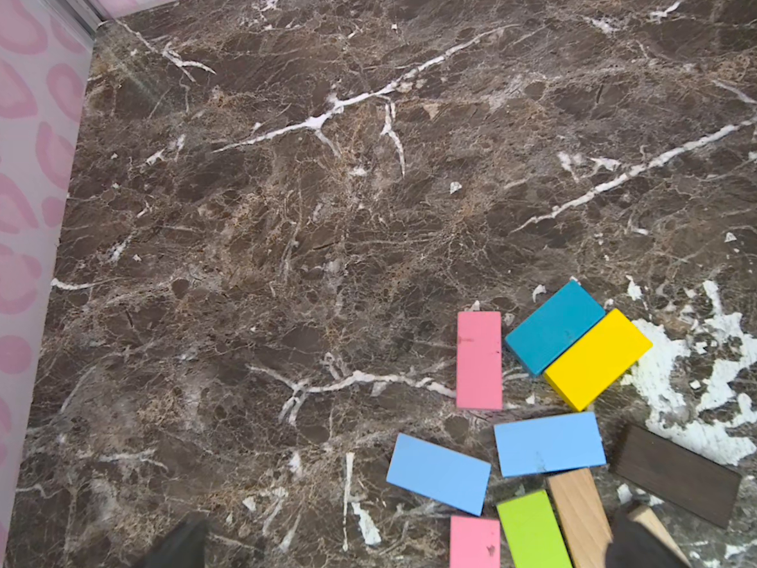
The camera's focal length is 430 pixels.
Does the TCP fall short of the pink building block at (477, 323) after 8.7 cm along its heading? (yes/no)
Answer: yes
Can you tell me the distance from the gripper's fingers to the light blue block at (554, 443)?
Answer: approx. 18.7 cm
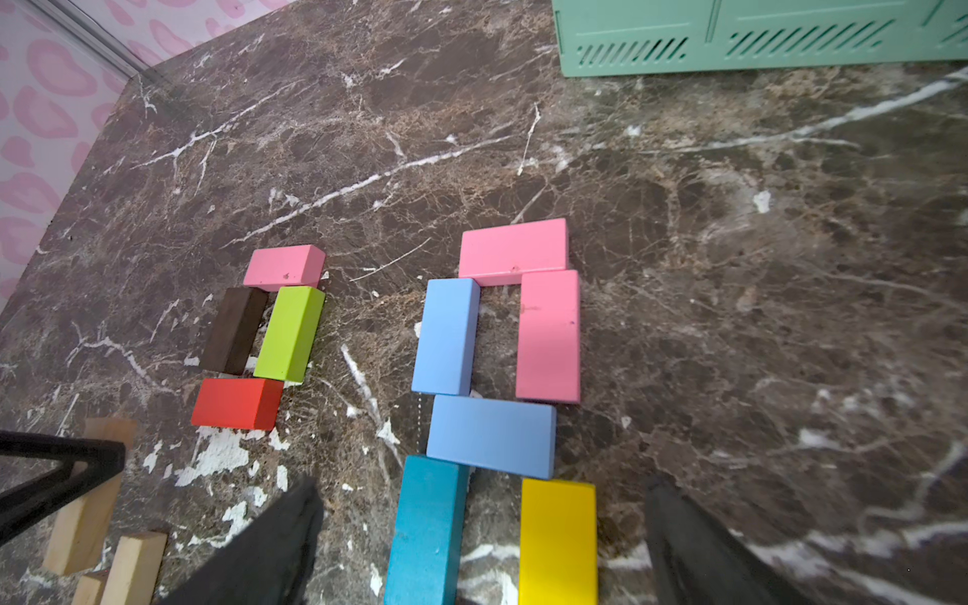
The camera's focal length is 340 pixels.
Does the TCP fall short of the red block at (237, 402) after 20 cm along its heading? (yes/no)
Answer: no
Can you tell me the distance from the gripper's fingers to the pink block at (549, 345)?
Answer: approx. 8.2 cm
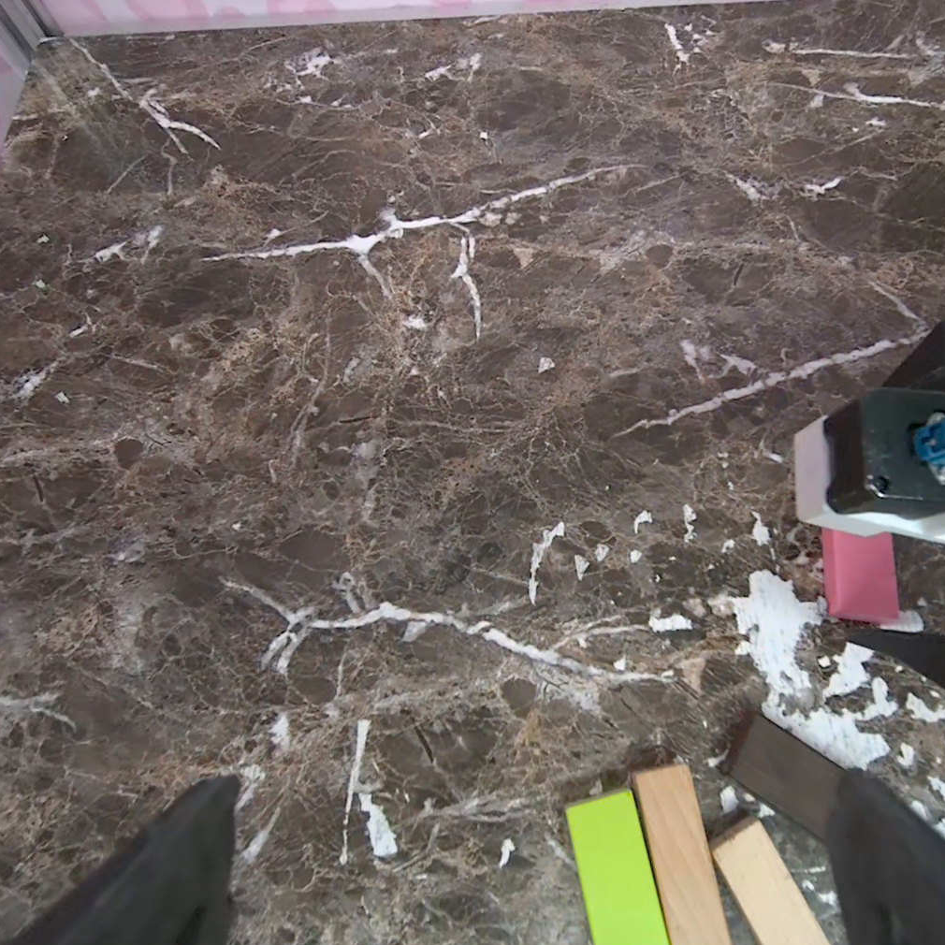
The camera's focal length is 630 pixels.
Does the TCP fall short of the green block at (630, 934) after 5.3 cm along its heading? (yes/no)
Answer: yes
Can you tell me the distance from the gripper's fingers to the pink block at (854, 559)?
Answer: approx. 26.5 cm
